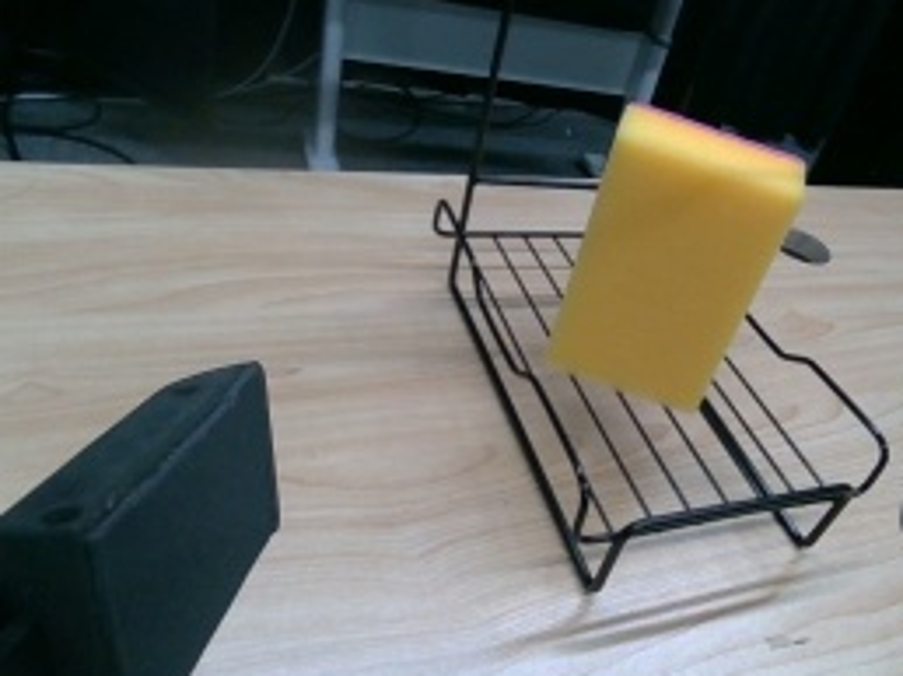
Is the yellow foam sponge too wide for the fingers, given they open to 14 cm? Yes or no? no
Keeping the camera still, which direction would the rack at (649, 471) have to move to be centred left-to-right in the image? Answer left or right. left
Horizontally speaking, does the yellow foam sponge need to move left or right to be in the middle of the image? left
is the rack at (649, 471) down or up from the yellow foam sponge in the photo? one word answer down
